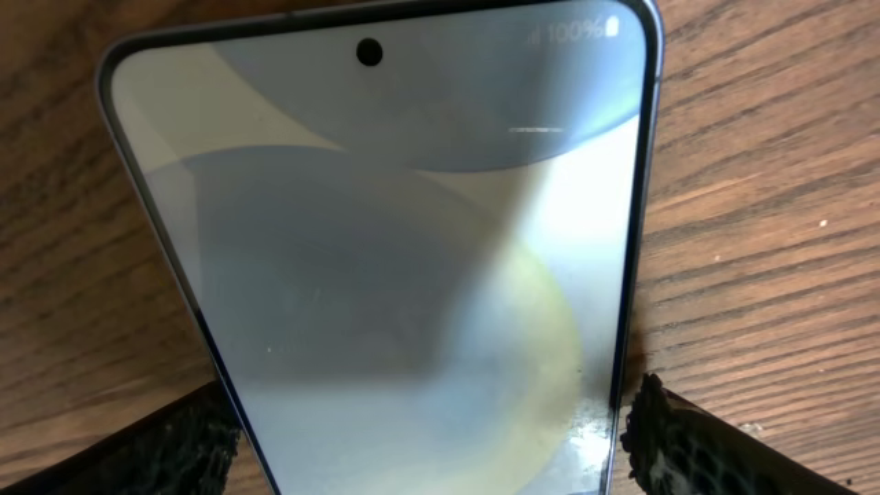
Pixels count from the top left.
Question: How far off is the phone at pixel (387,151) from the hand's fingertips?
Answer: 5.6 centimeters

